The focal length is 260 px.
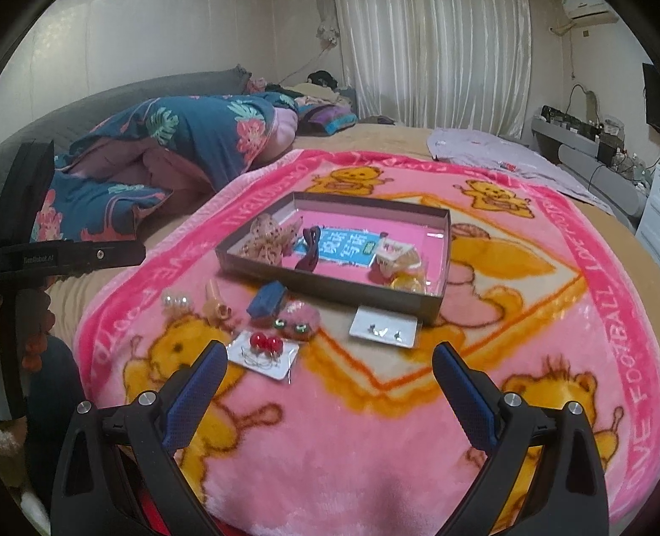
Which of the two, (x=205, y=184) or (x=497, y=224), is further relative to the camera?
(x=205, y=184)

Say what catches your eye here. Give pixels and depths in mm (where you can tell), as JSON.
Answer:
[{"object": "stud earring card", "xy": [385, 329], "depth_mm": 246}, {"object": "lilac cloth", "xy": [513, 161]}, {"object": "folded blue floral quilt", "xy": [172, 144], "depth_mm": 472}, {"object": "shallow grey box", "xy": [332, 293], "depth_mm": 285}, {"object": "blue box", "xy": [267, 303], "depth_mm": 264}, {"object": "red earring card", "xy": [265, 352], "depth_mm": 227}]

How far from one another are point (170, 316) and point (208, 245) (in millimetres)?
181

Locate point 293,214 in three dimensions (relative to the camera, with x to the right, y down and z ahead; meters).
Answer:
(-0.072, -0.104, 0.496)

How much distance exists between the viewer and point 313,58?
2124 millimetres

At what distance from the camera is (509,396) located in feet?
0.21

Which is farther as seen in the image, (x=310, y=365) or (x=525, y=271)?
(x=525, y=271)

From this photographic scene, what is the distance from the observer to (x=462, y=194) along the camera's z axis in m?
0.53

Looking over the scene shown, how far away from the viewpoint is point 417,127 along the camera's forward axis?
7.625 feet

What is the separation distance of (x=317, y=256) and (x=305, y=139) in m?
1.09

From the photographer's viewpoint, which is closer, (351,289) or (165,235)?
(351,289)

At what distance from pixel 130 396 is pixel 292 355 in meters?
0.20

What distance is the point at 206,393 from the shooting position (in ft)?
0.28

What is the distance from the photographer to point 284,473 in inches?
5.83

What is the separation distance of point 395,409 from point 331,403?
0.05 m

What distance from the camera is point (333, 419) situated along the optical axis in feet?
0.59

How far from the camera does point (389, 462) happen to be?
0.15 metres

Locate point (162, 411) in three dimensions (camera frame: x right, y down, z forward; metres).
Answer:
(-0.053, 0.045, 0.060)
